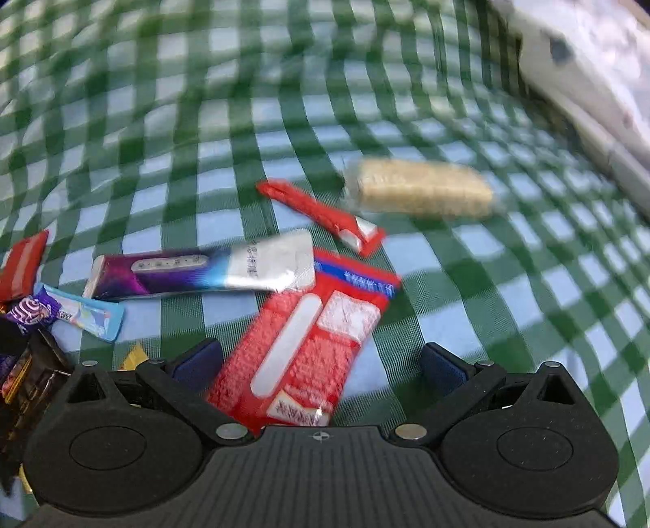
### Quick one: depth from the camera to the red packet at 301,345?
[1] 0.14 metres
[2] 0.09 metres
1

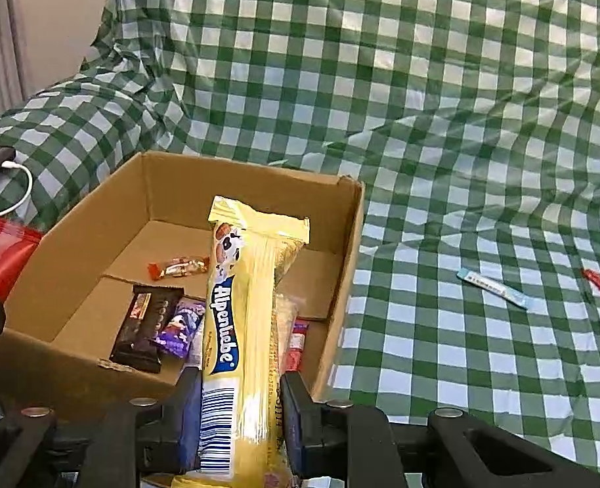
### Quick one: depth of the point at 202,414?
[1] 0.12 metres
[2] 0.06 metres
1

